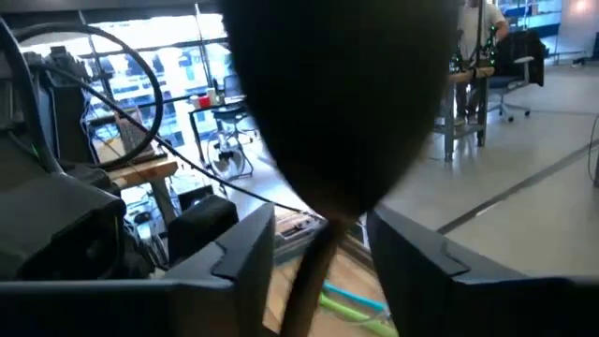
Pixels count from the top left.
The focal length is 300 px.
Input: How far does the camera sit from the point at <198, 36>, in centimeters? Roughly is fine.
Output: Depth: 379 centimeters.
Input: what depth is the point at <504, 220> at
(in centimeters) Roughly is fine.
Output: About 207 centimeters.
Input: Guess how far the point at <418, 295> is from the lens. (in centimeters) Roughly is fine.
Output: 7 centimeters or so.
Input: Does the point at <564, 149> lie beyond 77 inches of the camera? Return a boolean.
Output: True
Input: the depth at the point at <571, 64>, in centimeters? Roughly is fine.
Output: About 467 centimeters.
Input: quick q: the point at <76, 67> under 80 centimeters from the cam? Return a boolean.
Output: True
